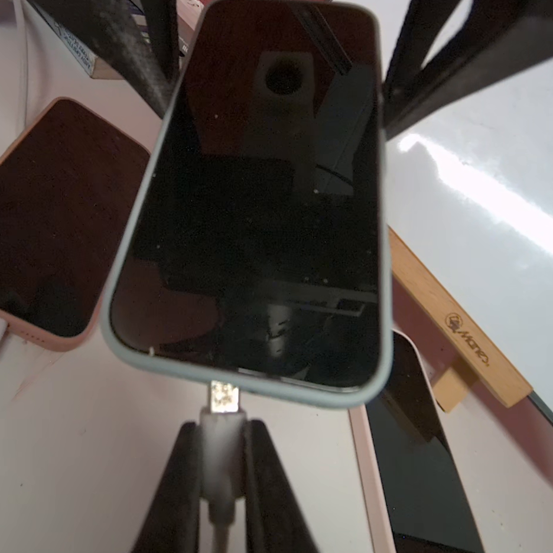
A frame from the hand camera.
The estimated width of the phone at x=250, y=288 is 68 millimeters.
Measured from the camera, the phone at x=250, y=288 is 101 millimeters away.
